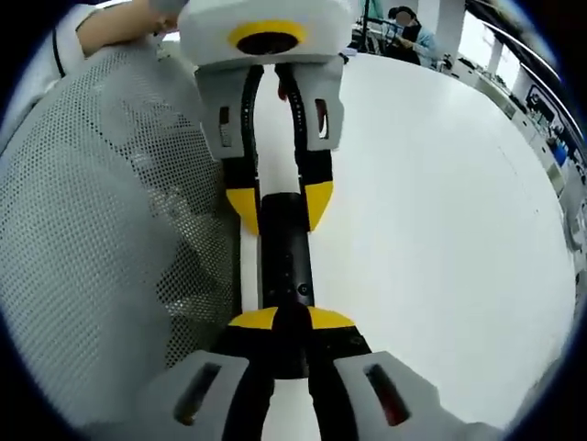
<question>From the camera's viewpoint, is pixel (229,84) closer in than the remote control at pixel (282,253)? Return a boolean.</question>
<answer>true</answer>
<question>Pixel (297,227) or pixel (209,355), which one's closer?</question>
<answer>Pixel (209,355) is closest.</answer>
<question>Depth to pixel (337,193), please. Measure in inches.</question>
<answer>It's 7.6 in away.</answer>
